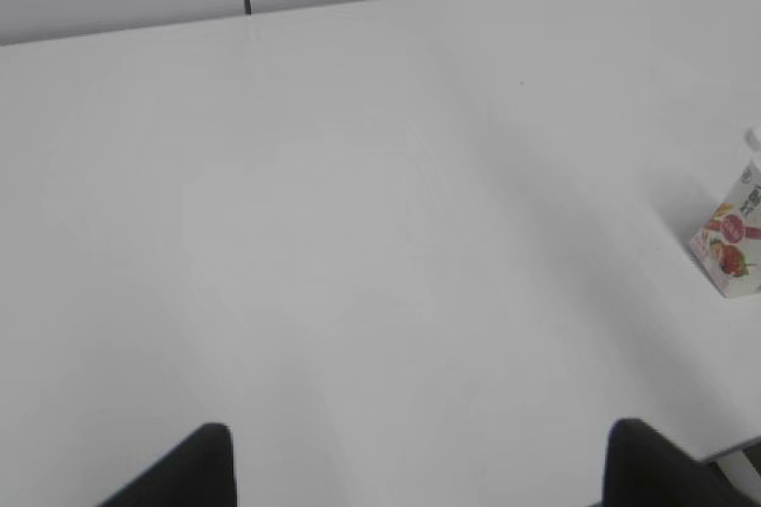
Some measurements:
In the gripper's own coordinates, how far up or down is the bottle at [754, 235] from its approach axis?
down by 4.0 centimetres
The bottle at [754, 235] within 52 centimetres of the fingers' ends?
yes
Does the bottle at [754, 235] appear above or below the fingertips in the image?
above
